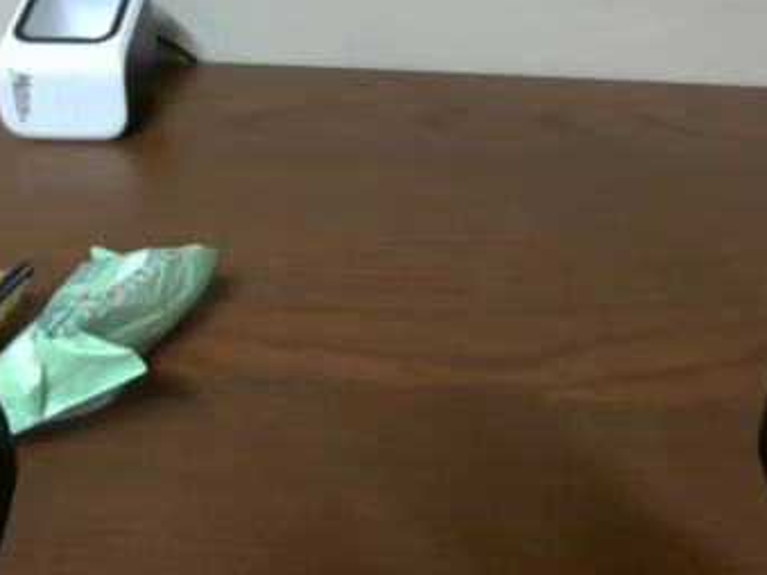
Question: A laser rangefinder at the camera fires one pulse that strikes both the packet at (69, 363) and the white scanner at (73, 62). Does the reflection off the packet at (69, 363) come back earlier?
Answer: Yes

Question: If the packet at (69, 363) gets picked up only if it is not farther from the camera than the white scanner at (73, 62), does the packet at (69, 363) get picked up?
Answer: Yes

